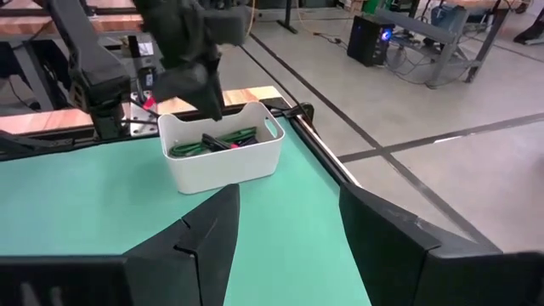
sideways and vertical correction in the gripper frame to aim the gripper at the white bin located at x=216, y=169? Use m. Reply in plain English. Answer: The sideways and vertical offset from the gripper's axis to the white bin located at x=216, y=169 is 0.095 m left and 0.122 m down.
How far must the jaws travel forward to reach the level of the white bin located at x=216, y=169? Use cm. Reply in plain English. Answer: Along where the gripper points, the separation between its tips and the white bin located at x=216, y=169 is 29.5 cm.
